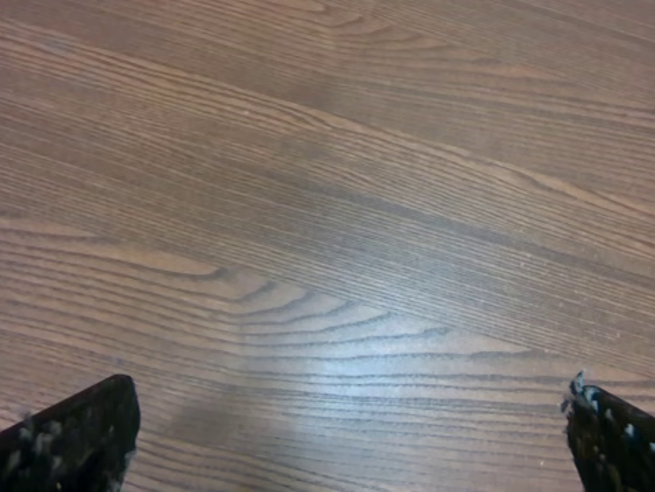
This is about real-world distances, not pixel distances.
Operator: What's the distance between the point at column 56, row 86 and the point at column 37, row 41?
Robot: 50 millimetres
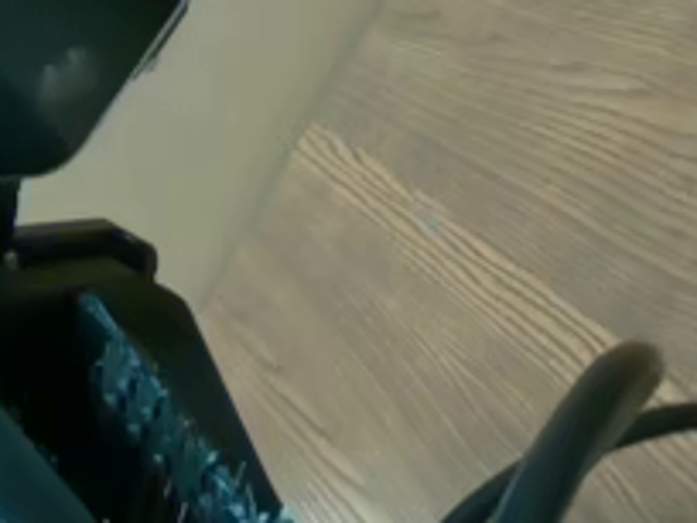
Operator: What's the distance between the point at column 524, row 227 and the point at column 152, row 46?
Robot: 504 millimetres
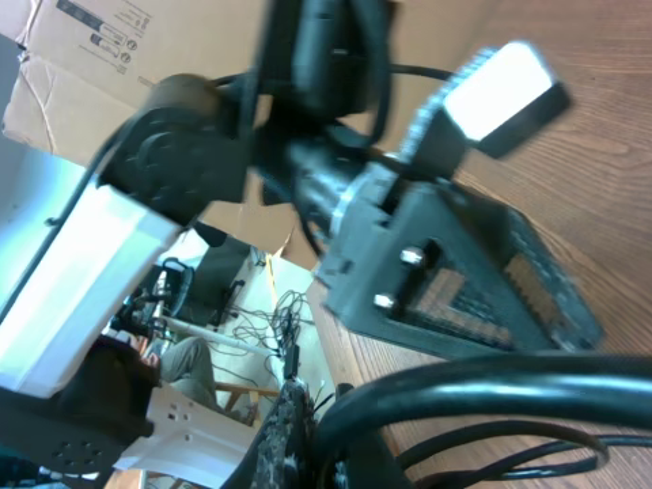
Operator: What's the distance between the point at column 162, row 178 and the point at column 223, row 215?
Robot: 712 millimetres
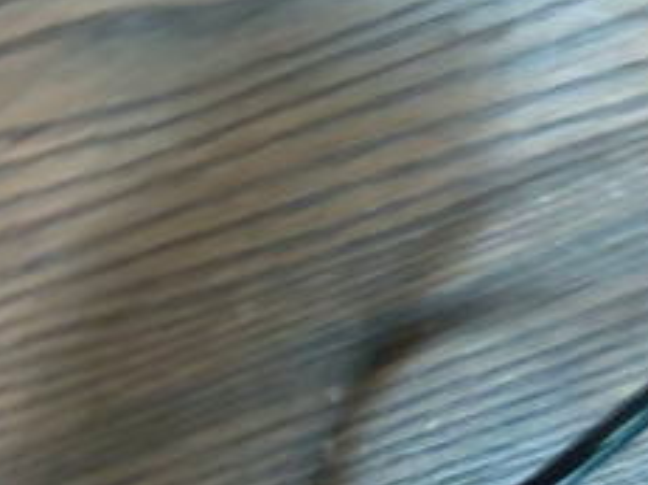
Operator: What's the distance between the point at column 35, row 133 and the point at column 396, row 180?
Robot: 63 millimetres
